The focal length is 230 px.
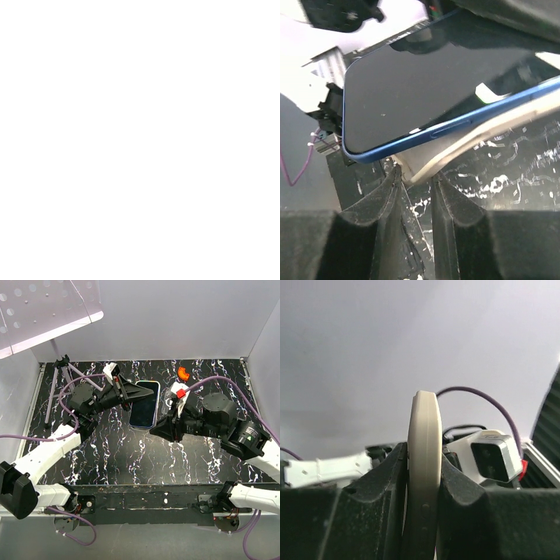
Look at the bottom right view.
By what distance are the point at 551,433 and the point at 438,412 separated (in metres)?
3.527

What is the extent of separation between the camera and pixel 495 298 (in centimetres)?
59.4

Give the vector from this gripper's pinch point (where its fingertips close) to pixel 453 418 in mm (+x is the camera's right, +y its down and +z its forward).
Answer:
(119, -24, 655)

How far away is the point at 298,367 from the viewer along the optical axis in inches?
24.88

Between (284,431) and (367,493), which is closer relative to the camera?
(367,493)

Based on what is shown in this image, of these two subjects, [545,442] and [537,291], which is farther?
[545,442]

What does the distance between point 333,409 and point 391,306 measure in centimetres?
35.3

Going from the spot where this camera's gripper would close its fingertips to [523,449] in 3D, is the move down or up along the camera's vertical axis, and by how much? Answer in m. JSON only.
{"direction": "down", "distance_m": 0.099}

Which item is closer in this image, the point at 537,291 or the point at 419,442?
the point at 419,442

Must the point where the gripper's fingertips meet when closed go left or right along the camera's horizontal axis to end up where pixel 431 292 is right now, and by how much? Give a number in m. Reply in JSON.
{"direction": "right", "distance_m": 0.031}

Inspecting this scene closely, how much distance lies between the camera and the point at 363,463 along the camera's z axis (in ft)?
1.847

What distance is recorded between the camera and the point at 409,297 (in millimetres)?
571

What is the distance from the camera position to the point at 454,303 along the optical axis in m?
0.590

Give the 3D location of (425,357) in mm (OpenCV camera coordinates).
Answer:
(14, -181, 662)

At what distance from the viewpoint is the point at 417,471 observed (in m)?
0.087

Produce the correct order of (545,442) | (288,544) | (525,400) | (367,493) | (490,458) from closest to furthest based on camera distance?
(288,544) < (367,493) < (490,458) < (525,400) < (545,442)

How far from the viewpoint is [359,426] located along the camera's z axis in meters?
0.767

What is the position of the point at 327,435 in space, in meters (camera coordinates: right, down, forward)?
(-0.314, 0.055, 0.774)

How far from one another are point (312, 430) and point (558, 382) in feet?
10.163

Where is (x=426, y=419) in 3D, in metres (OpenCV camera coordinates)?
(0.003, 0.000, 0.096)

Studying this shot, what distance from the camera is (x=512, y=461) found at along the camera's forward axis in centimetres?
21.9

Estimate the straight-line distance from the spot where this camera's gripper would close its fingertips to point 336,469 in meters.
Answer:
0.433

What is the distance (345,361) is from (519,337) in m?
0.504

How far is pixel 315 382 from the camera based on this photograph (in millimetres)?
664

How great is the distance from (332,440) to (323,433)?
39mm

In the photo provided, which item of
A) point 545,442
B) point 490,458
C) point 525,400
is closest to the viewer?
point 490,458

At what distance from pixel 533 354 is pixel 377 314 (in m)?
0.477
